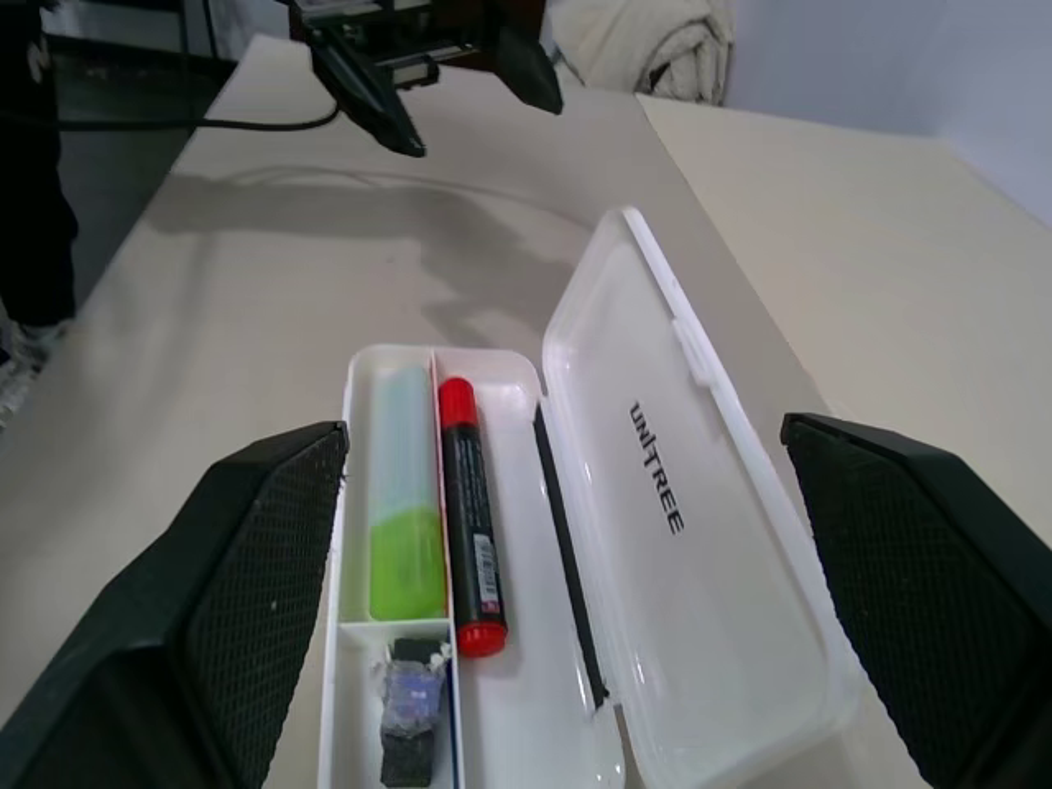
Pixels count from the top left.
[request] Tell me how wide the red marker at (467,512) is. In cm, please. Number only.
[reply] 1.5
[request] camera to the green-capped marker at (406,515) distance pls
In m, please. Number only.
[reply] 0.226
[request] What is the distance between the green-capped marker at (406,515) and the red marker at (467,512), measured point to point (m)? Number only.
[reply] 0.022
